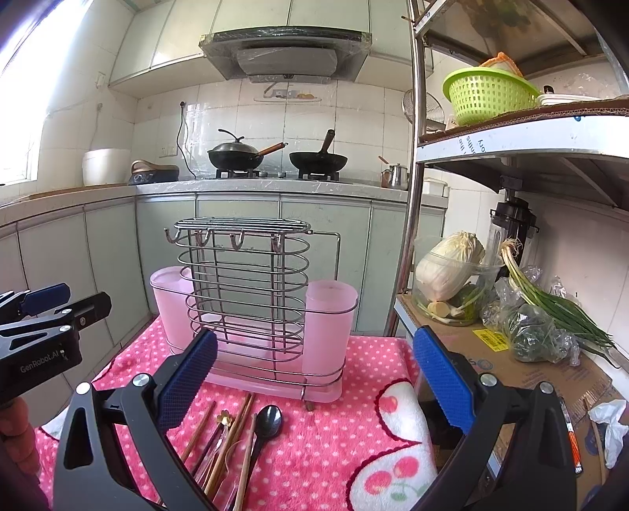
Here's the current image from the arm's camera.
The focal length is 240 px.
distance from camera to the surface at (227, 109) (mm) = 1349
the surface at (339, 98) or the surface at (139, 230) farther away = surface at (339, 98)
point-to-point distance the surface at (269, 205)–the surface at (139, 230) (mm) = 726
